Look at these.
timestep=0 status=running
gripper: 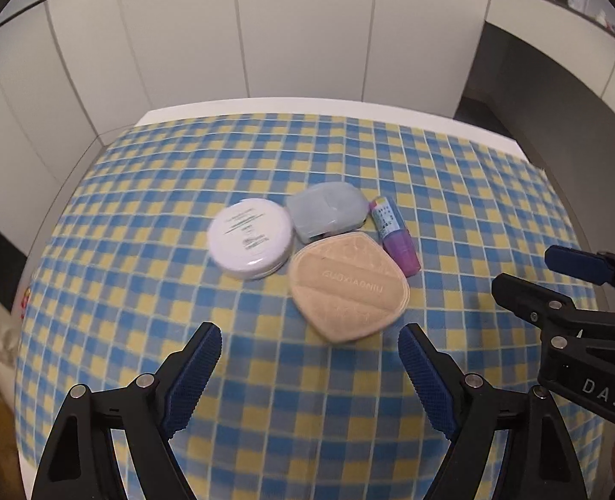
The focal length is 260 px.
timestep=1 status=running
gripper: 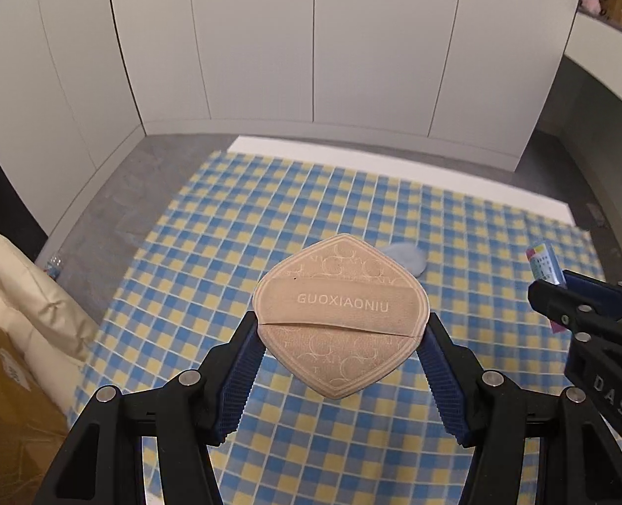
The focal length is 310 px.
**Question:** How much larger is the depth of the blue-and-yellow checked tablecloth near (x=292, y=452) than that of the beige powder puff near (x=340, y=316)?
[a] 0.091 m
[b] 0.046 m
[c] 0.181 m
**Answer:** [a]

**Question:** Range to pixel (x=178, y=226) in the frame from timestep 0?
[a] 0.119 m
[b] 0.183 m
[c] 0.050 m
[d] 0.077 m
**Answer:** [b]

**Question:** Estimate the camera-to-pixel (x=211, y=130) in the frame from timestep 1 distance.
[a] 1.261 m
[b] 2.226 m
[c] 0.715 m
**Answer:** [a]

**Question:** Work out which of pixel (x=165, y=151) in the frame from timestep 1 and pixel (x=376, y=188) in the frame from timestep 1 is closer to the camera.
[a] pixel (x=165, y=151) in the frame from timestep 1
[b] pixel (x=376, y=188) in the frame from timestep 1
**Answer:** [b]

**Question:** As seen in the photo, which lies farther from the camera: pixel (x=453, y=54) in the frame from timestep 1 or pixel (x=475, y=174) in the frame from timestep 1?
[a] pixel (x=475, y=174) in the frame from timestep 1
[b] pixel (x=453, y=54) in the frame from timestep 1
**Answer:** [a]

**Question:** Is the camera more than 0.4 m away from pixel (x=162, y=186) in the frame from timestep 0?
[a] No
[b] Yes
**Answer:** [a]

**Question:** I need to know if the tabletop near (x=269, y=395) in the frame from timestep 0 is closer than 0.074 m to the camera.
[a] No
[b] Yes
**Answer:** [a]

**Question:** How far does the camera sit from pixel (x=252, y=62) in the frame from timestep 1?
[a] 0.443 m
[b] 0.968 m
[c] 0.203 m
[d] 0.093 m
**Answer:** [b]

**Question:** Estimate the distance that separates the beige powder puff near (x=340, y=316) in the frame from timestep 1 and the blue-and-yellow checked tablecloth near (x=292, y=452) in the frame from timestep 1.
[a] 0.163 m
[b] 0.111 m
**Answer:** [a]

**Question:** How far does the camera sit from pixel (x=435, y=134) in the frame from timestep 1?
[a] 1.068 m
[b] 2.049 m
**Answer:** [a]

